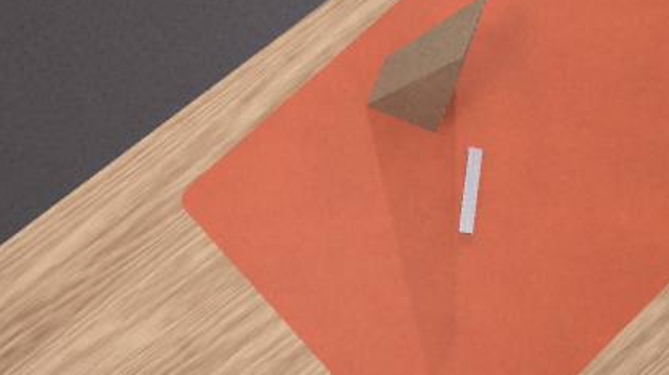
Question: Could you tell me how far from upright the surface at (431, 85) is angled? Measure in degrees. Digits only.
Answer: 0

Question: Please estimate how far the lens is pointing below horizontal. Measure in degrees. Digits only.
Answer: 81

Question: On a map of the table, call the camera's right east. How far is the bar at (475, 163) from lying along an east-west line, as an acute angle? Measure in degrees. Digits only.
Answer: 82

